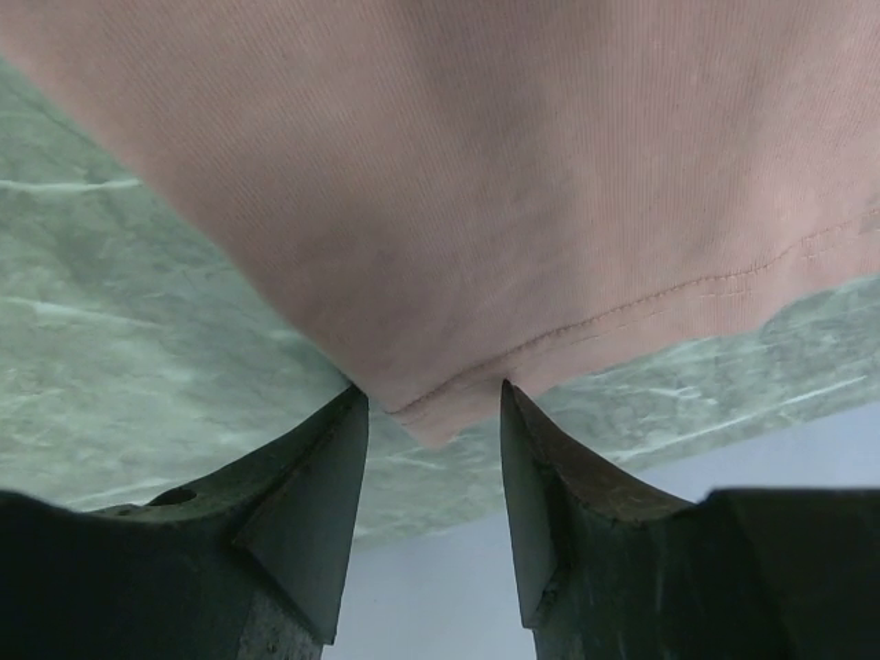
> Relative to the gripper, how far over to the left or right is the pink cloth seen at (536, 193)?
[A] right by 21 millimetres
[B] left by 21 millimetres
A
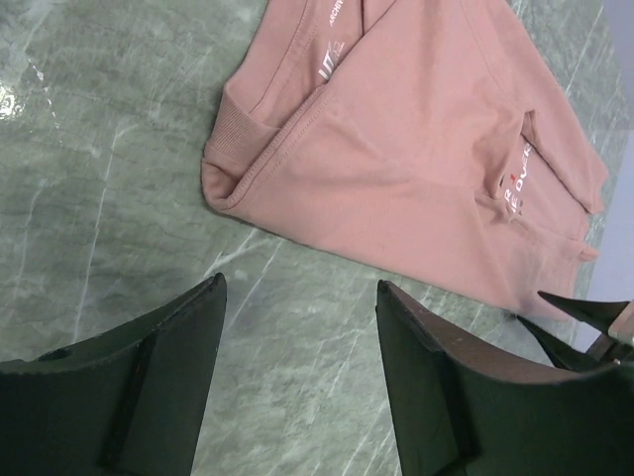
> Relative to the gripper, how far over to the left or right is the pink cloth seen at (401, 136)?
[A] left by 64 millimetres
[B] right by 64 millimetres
B
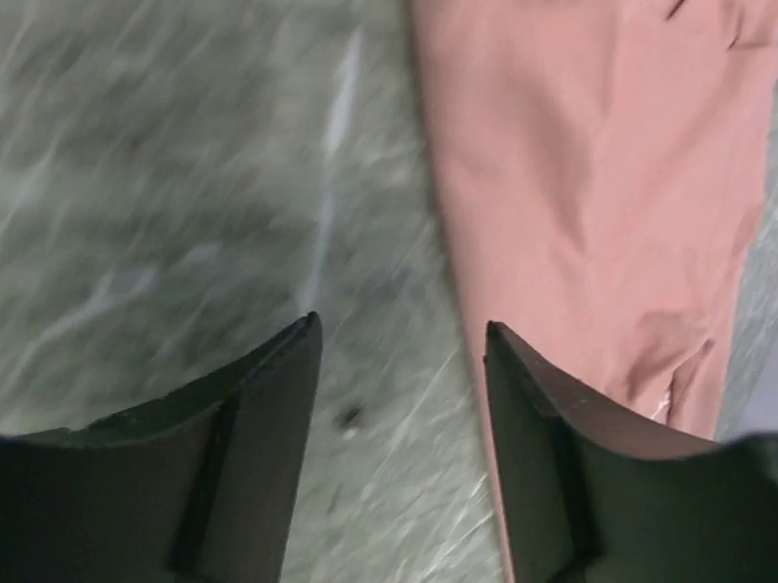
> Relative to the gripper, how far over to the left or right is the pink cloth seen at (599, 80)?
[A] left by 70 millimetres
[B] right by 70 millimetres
B
